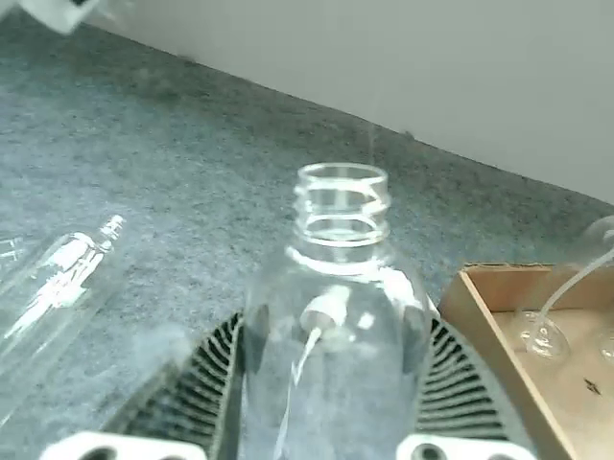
[request] In the actual world, the spot at pixel (x=229, y=273) is how far from the open bottle at pixel (x=335, y=306)? [centimeters] No need to be exact. Digits only.
[reply] 19
[request] How far is the spot at pixel (x=109, y=438) to the spot at pixel (x=414, y=238)? [centimeters] No need to be exact. Digits only.
[reply] 28
[request] Is the open bottle at pixel (x=335, y=306) nearer the camera than the spot at pixel (x=414, y=238) is? Return a boolean.
[reply] True
[request] Between the spot at pixel (x=442, y=120) and the spot at pixel (x=109, y=438), which is further from where the shot was taken?
[reply] spot at pixel (x=442, y=120)
[request] Next: the spot at pixel (x=260, y=90) or the spot at pixel (x=590, y=309), which is closer to the camera?
[reply] spot at pixel (x=590, y=309)
[request] How far is the spot at pixel (x=442, y=120) to the spot at pixel (x=590, y=309)? [centimeters] No need to be exact. Digits only.
[reply] 22
[request] Any idea how far the spot at pixel (x=303, y=91) is from the spot at pixel (x=260, y=90)? [centimeters] No need to be exact. Digits only.
[reply] 5
